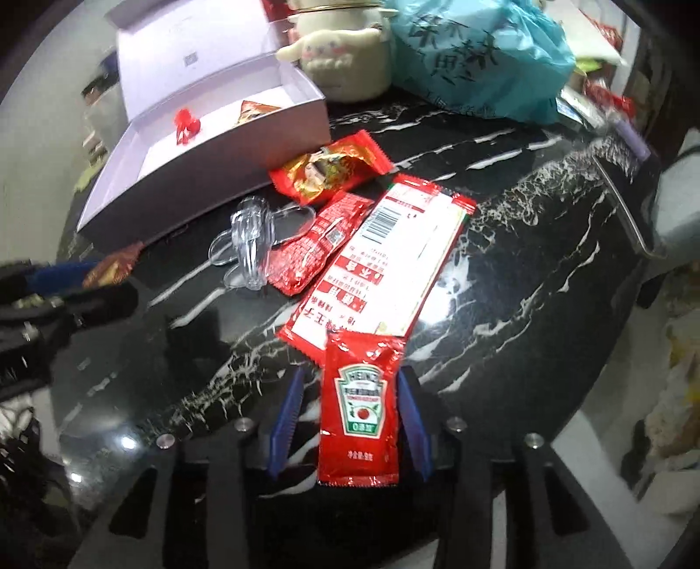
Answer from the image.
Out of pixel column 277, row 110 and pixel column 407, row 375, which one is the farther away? Pixel column 277, row 110
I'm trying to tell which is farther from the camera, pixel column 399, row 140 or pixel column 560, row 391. Pixel column 399, row 140
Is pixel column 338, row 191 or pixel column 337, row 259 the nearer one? Pixel column 337, row 259
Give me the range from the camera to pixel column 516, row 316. 13.4 centimeters
